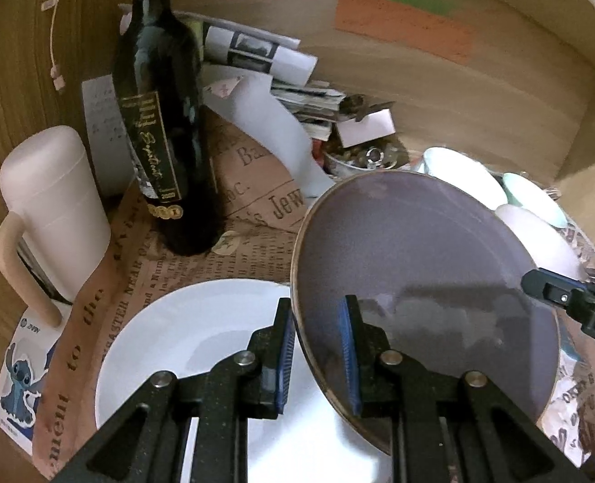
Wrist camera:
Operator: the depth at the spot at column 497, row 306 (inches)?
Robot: 6.2in
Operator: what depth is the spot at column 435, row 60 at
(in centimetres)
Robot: 30.0cm
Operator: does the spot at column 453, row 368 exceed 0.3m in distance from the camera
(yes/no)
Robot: no
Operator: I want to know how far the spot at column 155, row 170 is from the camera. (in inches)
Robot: 7.5in
